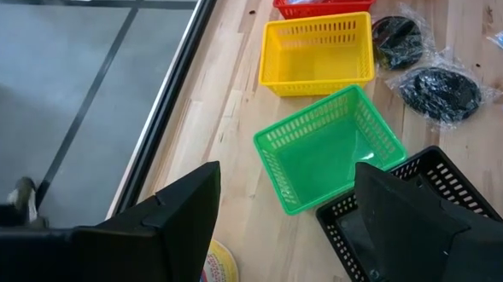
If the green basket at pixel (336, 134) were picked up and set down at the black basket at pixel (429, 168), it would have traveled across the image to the right.
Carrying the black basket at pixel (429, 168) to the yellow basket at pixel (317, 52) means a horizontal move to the left in the frame.
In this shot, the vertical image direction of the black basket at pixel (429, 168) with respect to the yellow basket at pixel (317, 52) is down.
